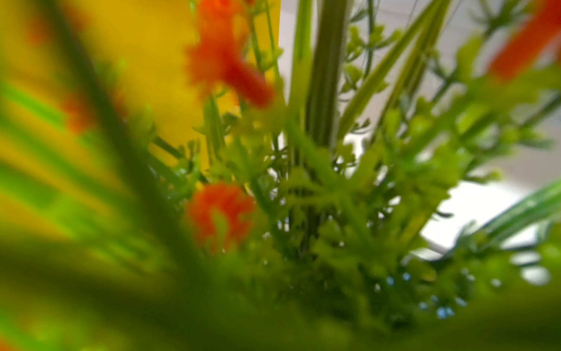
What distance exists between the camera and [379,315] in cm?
8.1

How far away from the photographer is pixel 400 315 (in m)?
0.103

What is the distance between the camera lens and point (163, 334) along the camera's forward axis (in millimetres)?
67

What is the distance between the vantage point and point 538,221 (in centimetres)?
8.3

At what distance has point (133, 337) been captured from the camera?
66 millimetres
